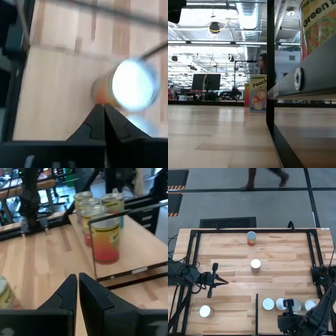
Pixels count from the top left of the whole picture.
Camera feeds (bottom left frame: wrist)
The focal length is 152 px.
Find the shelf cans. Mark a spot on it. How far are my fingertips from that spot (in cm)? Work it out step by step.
Where the fingertips would meet: at (76, 279), depth ≈ 11.0 cm
Shelf cans: at (105, 238), depth ≈ 31.4 cm
Ahead = object depth − fingertip depth = 31.4 − 11.0 = 20.4 cm
Right of the fingertips ≈ 7.9 cm
Down from the fingertips ≈ -5.1 cm
Distance = √(ahead² + right² + down²) = √(20.4² + 7.9² + (-5.1)²) = 22.5 cm
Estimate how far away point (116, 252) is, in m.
0.346
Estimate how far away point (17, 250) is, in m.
0.586
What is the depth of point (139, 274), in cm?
37.0
